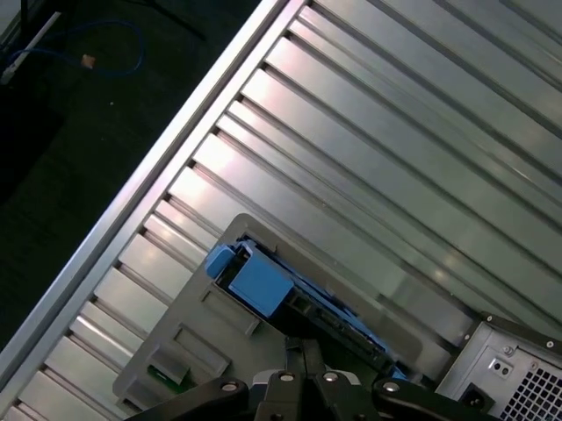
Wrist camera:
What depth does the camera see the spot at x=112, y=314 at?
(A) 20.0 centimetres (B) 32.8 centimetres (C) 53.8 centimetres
(B) 32.8 centimetres
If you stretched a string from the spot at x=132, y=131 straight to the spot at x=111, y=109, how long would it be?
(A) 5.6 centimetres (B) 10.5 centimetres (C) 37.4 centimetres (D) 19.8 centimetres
(B) 10.5 centimetres
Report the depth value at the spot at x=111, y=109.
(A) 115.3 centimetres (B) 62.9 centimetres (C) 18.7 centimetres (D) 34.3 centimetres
(A) 115.3 centimetres
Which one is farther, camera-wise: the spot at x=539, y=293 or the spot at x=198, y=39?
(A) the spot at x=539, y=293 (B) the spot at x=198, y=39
(B) the spot at x=198, y=39
